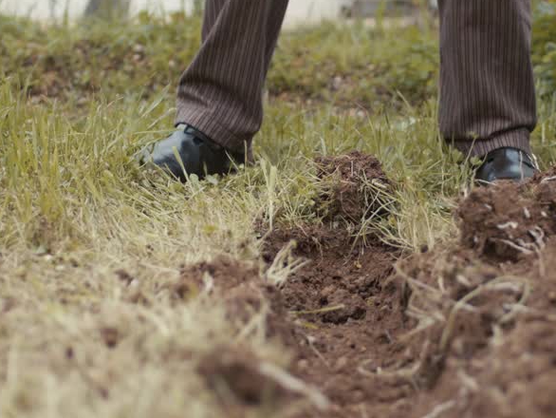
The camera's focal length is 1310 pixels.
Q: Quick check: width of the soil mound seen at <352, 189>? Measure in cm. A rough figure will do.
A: Maybe 16 centimetres.
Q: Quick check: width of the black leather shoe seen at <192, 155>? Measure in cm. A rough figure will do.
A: Maybe 12 centimetres.
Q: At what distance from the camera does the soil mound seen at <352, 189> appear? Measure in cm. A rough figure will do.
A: The camera is 285 centimetres from the soil mound seen at <352, 189>.
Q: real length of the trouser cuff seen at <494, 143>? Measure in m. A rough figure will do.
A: It's 0.18 metres long.
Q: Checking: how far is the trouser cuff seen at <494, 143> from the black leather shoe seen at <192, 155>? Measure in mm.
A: About 700 millimetres, straight-line.
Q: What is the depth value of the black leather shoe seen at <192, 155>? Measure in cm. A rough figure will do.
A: Approximately 302 centimetres.
